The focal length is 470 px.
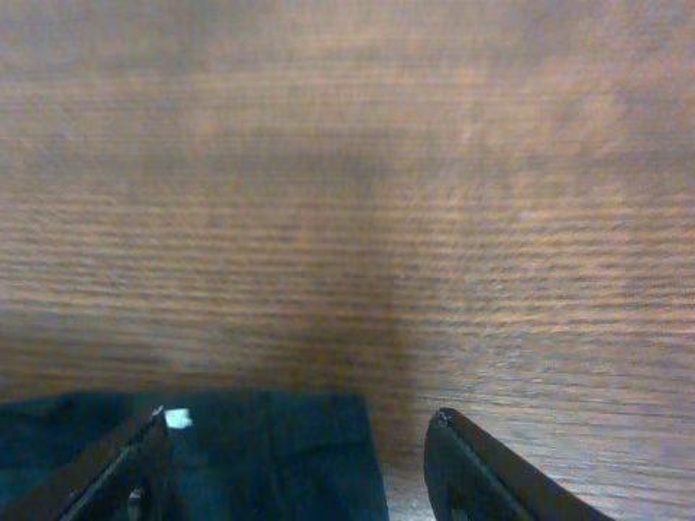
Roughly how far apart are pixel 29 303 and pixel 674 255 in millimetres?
165

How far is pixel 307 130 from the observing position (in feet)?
0.41

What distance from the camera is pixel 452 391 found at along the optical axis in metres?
0.12

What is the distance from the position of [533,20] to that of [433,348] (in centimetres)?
9.1

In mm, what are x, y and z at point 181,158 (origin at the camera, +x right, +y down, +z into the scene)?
(-45, -28, 123)

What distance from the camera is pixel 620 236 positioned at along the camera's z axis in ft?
0.40

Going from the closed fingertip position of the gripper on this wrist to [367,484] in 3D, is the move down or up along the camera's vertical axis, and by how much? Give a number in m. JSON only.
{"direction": "down", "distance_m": 0.019}

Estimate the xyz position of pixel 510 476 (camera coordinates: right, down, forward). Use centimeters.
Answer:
(2.2, 3.0, 6.7)

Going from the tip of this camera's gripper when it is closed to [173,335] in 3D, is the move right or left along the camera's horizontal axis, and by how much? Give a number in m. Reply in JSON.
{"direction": "left", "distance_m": 0.034}

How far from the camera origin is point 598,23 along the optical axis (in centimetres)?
13.1

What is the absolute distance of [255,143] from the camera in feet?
0.41

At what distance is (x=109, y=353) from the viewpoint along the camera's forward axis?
4.56 inches

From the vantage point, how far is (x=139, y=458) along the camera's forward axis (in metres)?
0.07

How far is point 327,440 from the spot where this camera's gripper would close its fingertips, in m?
0.02

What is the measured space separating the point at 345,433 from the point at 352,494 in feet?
0.05

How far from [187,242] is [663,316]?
0.12 metres

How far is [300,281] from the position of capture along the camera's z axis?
0.12 metres

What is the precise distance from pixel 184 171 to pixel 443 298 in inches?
2.97

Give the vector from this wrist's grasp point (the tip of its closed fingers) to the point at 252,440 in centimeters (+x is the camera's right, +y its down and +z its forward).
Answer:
(-1.3, 1.0, 1.9)

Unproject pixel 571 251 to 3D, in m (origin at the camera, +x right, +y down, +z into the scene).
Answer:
(0.055, -0.002, 0.122)

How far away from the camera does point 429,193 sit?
0.12 metres
